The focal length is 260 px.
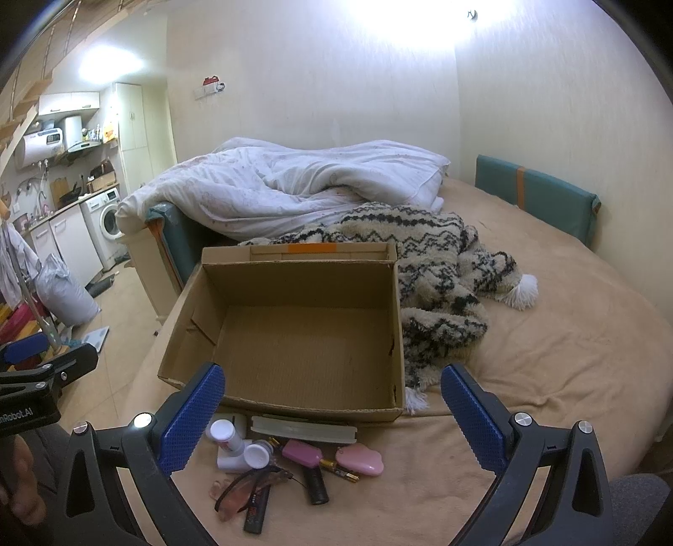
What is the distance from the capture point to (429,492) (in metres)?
0.201

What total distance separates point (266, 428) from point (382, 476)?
0.142 metres

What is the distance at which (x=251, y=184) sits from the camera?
0.837 m

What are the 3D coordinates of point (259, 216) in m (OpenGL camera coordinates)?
(-0.204, 0.204, -0.660)

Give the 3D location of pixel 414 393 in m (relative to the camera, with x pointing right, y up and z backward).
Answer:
(0.104, -0.131, -0.305)

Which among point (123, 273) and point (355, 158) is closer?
point (355, 158)

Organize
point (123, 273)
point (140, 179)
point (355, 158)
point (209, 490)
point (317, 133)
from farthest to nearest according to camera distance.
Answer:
1. point (140, 179)
2. point (123, 273)
3. point (317, 133)
4. point (355, 158)
5. point (209, 490)

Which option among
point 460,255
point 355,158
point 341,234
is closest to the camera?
point 460,255

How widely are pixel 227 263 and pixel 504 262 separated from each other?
0.524m

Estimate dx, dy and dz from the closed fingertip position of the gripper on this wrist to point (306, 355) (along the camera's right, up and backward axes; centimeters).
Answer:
(-4.1, -5.5, -23.5)

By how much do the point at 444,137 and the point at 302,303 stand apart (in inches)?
72.44

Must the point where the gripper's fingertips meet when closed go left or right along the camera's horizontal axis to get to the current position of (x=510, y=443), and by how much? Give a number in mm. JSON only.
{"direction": "right", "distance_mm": 52}

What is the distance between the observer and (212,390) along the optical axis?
0.093m

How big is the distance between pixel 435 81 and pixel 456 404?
2.094 metres

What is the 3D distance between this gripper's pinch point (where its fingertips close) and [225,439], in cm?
18.5

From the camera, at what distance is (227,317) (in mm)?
418

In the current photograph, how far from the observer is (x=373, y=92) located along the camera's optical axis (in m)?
1.370

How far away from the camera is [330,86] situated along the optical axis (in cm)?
133.6

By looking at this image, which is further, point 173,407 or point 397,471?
point 397,471

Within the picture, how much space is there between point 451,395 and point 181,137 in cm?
209.9

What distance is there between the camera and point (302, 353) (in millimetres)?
368

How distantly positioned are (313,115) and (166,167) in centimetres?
281.1

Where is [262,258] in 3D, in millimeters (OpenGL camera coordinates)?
(-151, 70, -525)

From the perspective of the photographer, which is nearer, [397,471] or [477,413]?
[477,413]

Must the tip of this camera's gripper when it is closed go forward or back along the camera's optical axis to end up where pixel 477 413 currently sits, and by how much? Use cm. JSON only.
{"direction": "back", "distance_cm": 5.7}

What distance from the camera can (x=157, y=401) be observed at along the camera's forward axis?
0.309 m

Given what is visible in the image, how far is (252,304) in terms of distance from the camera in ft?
1.382
